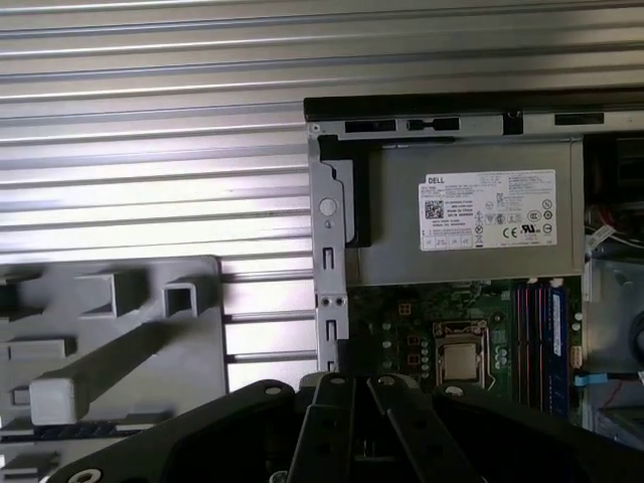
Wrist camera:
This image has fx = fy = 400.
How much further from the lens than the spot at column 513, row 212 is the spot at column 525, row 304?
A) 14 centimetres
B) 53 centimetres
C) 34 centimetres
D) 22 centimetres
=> A
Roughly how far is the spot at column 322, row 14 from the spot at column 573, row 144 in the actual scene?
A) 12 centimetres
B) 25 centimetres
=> B
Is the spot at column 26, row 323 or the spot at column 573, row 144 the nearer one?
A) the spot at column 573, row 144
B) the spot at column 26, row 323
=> A
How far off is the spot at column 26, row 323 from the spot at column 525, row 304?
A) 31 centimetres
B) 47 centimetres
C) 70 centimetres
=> B
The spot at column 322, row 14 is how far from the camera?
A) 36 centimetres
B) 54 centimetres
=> A
